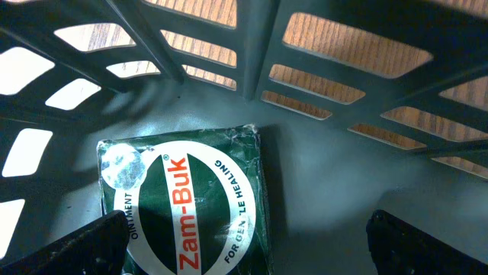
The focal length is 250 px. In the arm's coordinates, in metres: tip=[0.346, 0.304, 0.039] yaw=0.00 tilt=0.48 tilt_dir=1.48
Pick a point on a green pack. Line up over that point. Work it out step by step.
Green pack: at (184, 176)
Going straight down, the gripper lands at: (243, 225)
Gap right in the image ≈ -0.023 m
Gap up in the image ≈ 0.019 m
Image right, in the arm's axes = (cos(yaw), sin(yaw)) = (cos(0.00), sin(0.00)) = (1.000, 0.000)
Image up, in the arm's axes = (-sin(yaw), cos(yaw)) = (0.000, 1.000)
Move = gap right × image right + gap up × image up = -0.023 × (1.000, 0.000) + 0.019 × (0.000, 1.000) = (-0.023, 0.019) m
Goal = tip + move = (0.346, 0.304) + (-0.023, 0.019) = (0.323, 0.323) m
Length of the move = √((-0.023)² + 0.019²) = 0.030 m
Lined up already (within 0.02 m)? 0.030 ≥ 0.02, so no
